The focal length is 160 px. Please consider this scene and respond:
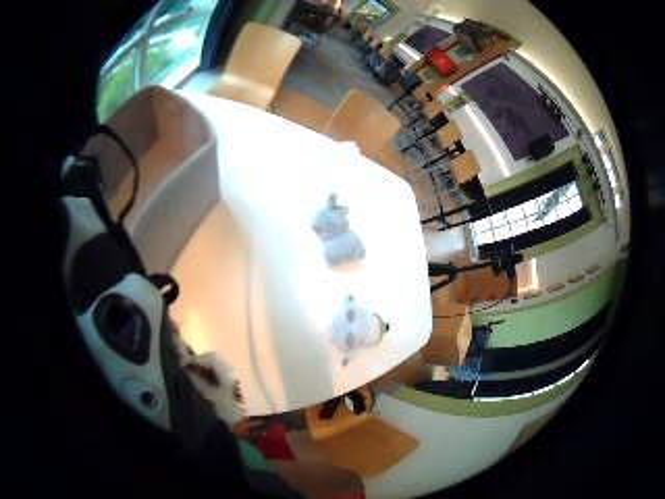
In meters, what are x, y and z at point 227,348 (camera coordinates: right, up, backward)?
(-0.198, -0.196, -0.206)

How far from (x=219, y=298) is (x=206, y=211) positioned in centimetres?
15.6

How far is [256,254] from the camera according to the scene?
28.2 centimetres

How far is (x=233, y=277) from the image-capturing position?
24.8 centimetres

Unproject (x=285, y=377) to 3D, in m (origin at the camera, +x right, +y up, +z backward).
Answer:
(-0.109, -0.291, -0.251)

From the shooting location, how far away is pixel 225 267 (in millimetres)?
243

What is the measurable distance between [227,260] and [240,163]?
0.701 ft

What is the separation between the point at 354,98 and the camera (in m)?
0.583

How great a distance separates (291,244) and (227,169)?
218mm

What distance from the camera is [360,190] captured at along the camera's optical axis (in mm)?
496

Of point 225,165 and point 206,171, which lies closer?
point 206,171

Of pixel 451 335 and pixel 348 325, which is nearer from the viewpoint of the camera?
pixel 348 325

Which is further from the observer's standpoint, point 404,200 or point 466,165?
point 466,165

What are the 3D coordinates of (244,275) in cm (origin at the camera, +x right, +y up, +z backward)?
(-17.2, -6.6, -25.9)

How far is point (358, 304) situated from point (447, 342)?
168.8 centimetres

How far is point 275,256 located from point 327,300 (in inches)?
6.02

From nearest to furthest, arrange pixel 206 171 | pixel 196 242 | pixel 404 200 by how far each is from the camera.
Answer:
pixel 206 171
pixel 196 242
pixel 404 200

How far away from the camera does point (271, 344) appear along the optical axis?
260 mm

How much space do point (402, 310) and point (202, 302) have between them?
0.542 metres

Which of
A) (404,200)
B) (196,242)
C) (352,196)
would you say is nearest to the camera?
(196,242)

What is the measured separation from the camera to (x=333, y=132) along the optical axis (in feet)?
2.501

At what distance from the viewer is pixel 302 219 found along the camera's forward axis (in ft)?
1.169

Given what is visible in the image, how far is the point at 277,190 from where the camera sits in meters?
0.333
